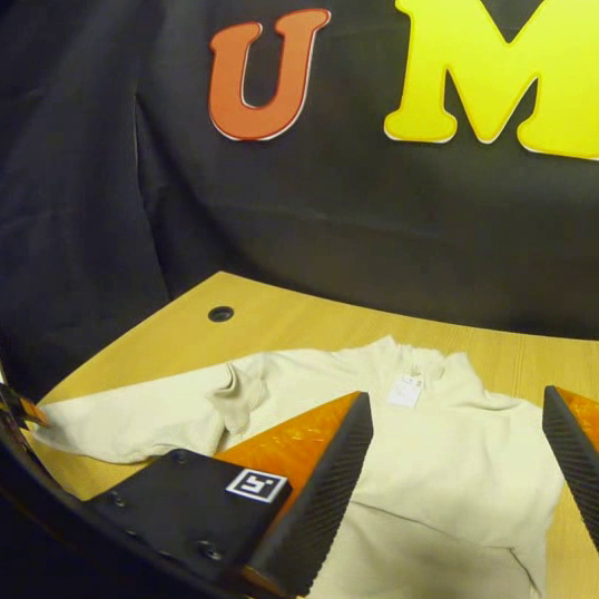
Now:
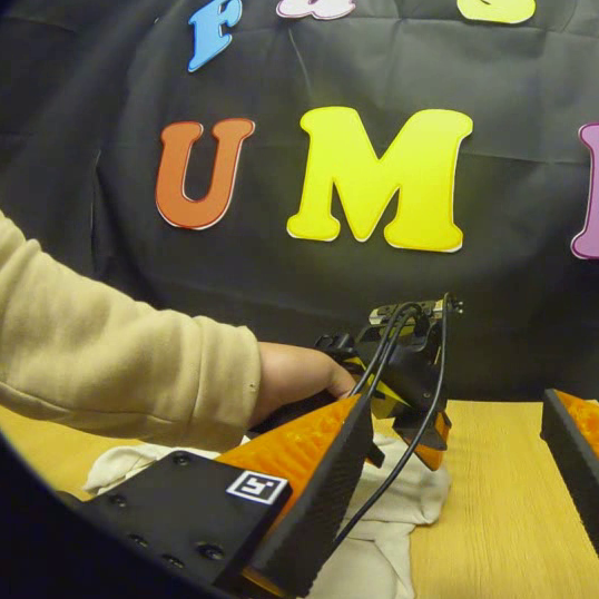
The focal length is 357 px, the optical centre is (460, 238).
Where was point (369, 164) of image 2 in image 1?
[495, 49]
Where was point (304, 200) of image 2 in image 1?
[407, 93]
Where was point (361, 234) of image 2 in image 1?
[486, 134]
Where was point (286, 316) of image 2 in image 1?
[384, 239]
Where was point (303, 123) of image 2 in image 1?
[399, 3]
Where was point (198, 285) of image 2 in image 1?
[269, 208]
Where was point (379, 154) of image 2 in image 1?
[507, 37]
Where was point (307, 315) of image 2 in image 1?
[411, 237]
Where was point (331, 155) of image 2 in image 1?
[441, 38]
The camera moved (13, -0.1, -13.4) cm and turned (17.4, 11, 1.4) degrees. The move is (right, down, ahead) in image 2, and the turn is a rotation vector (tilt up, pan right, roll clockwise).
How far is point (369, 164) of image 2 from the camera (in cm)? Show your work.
In image 1: (495, 49)
Lens distortion: too large to triangulate
Estimated depth ≈ 68.6 cm
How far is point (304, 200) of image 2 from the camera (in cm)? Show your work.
In image 1: (407, 93)
Lens distortion: too large to triangulate
Estimated depth ≈ 68.5 cm
